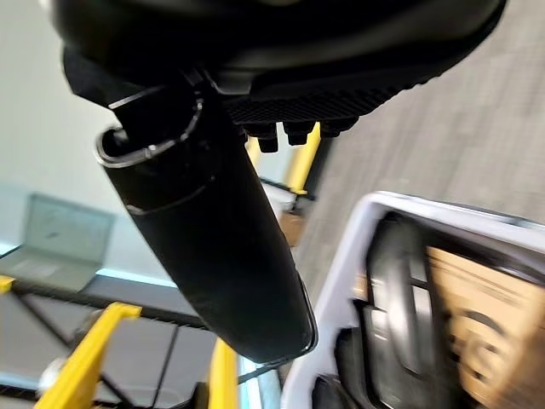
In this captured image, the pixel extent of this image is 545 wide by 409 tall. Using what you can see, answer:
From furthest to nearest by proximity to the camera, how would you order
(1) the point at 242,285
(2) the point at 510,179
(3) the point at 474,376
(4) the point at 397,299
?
(2) the point at 510,179, (4) the point at 397,299, (3) the point at 474,376, (1) the point at 242,285

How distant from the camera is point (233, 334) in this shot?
0.257 ft

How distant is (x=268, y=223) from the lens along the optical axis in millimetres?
71

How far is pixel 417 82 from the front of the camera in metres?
0.057

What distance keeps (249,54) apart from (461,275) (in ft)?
1.335

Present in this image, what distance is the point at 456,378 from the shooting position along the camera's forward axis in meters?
0.296

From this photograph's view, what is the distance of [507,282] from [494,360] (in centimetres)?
8.6

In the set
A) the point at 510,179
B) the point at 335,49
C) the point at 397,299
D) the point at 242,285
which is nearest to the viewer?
the point at 335,49

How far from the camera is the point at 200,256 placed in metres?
0.065

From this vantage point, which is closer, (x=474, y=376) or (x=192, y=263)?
(x=192, y=263)

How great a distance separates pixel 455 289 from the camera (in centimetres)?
34.5

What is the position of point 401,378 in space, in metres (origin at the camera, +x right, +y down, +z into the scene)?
(0.171, 0.221, 0.337)

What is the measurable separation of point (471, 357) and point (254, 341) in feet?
1.146

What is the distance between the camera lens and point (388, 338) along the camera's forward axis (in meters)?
0.379

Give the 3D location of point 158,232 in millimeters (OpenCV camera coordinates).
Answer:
(-26, 5, 61)

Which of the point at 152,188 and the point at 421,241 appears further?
the point at 421,241

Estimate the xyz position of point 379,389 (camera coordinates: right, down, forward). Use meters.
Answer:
(0.154, 0.254, 0.365)

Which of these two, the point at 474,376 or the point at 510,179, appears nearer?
the point at 474,376

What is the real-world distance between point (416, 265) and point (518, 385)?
16.4 centimetres

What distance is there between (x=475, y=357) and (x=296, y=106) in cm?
37.8

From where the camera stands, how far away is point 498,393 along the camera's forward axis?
0.871 feet

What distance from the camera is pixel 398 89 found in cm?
5.9

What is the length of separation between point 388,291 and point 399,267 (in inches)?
1.69
